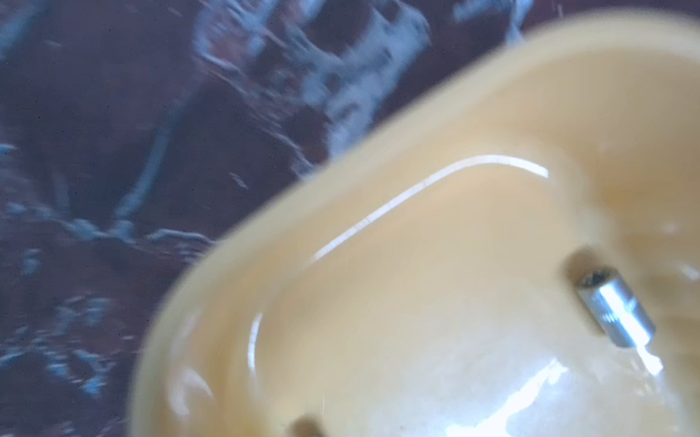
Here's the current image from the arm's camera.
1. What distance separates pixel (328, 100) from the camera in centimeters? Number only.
15.5
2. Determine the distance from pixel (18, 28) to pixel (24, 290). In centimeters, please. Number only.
9.1
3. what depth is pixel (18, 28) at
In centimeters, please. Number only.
14.3
